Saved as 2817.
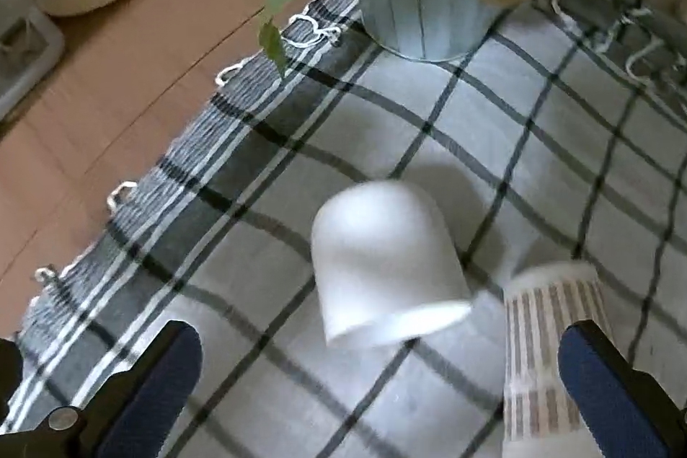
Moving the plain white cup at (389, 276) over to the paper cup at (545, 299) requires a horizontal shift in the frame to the right.
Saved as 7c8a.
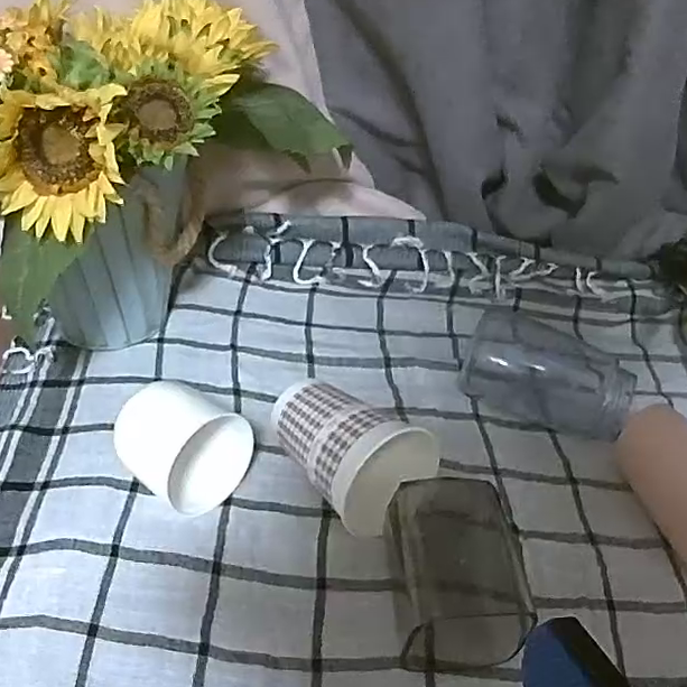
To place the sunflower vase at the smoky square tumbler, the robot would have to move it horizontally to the right in the image.
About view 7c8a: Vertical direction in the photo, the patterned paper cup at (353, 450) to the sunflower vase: up.
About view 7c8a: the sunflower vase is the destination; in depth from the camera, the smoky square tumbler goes farther
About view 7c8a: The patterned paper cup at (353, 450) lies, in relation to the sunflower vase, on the right side of it in the image.
